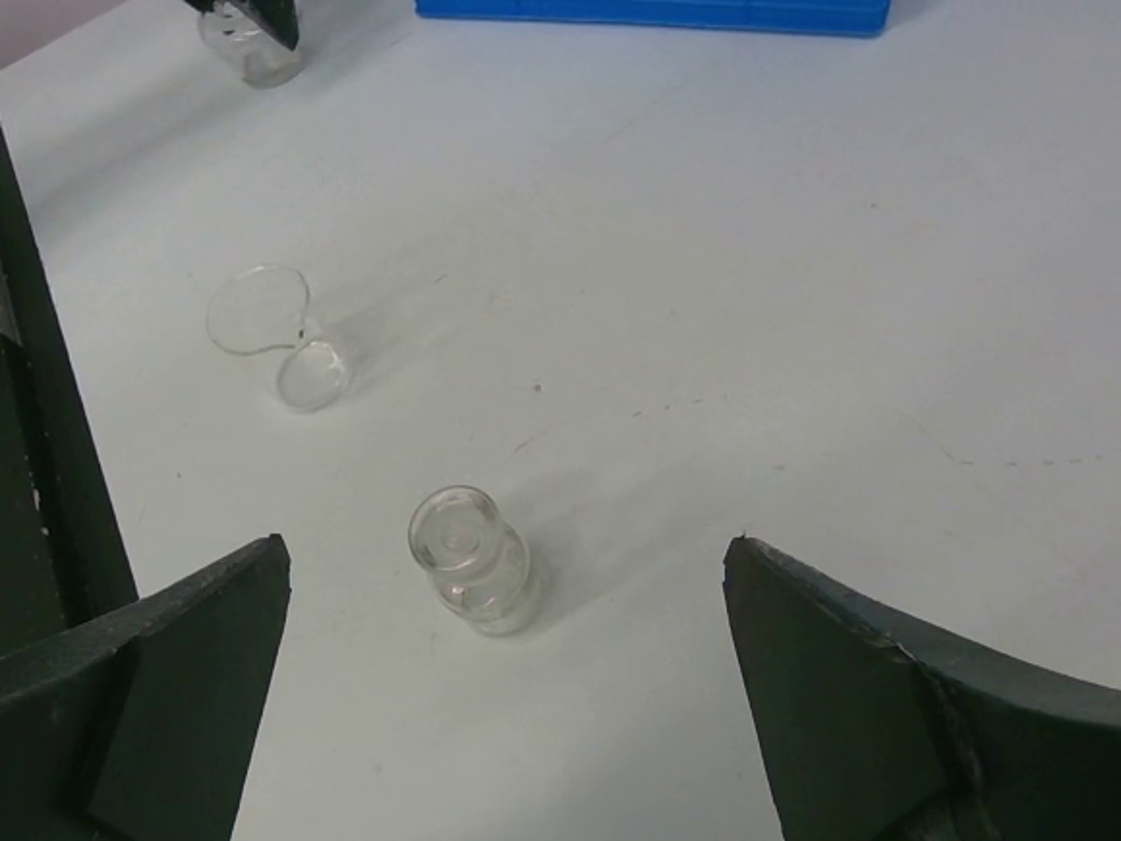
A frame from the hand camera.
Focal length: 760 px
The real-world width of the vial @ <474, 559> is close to 4 cm.
